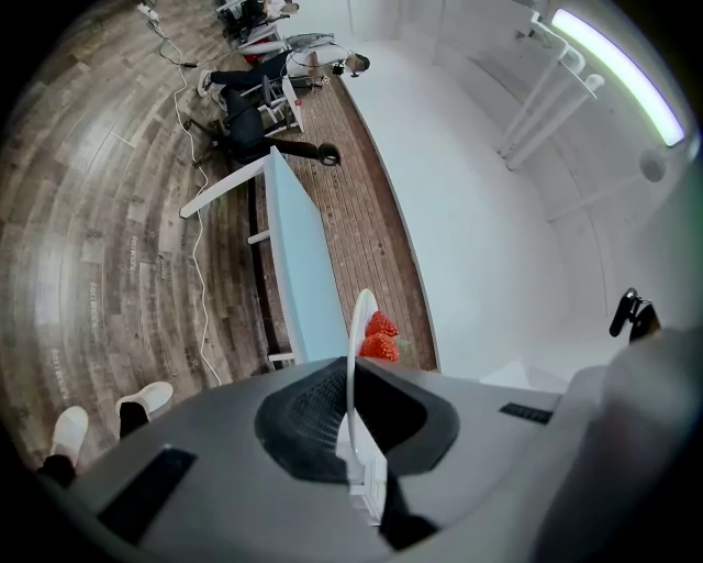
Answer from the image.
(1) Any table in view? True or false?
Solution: true
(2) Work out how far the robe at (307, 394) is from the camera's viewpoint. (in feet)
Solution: no robe in view
